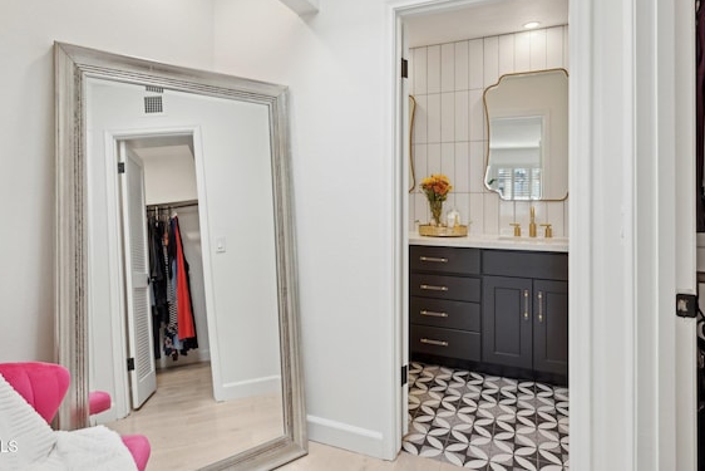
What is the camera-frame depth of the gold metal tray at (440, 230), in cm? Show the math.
Edges: (418, 230), (468, 231)
Actual size across the view ≈ 38.5 cm
Apparent size = √((468 − 418)² + (231 − 230)²) = 50 px
Focal length ≈ 450 px
Distance from the camera = focal length × actual size ÷ apparent size = 450 × 38.5 ÷ 50 = 346.5 cm
